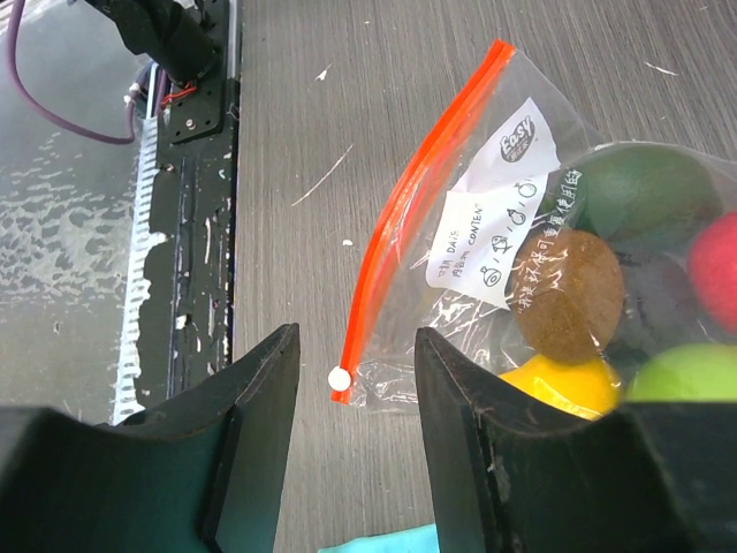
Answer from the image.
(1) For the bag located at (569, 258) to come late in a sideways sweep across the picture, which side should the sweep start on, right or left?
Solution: left
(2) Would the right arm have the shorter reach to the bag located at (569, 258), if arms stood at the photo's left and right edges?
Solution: yes
